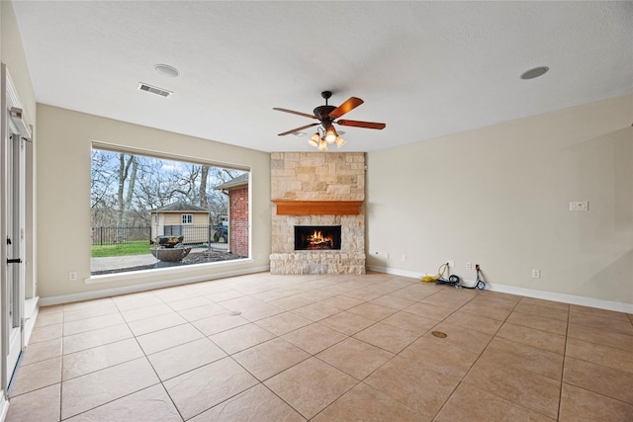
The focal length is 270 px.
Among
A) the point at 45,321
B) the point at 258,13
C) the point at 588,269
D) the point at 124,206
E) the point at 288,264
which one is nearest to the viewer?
the point at 258,13

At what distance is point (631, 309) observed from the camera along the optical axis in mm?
3369

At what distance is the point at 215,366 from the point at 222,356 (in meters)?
0.16

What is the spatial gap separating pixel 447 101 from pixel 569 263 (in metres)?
2.87

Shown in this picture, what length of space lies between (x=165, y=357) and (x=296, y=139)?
3.96 m

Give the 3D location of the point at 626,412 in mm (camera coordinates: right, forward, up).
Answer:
(1965, 1701, -1279)

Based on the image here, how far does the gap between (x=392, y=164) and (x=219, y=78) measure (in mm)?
4006

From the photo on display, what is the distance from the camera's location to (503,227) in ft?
14.3

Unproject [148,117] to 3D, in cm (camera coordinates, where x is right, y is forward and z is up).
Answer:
(-254, 407, 143)

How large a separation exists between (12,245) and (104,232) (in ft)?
5.69

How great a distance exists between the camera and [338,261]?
5742mm

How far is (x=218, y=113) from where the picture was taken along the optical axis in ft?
12.8

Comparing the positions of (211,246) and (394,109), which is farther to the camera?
(211,246)

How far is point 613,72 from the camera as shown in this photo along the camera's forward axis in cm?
286

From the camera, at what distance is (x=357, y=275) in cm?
564

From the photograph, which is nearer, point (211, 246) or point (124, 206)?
point (124, 206)

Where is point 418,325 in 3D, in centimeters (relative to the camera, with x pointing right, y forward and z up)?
(116, 303, -130)

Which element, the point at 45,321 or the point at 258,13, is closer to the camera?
the point at 258,13

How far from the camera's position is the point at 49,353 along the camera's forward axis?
94.7 inches

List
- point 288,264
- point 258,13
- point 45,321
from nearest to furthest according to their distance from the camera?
point 258,13
point 45,321
point 288,264

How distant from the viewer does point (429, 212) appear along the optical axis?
527cm

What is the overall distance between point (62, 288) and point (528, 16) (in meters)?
6.02

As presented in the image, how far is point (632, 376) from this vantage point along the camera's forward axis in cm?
208
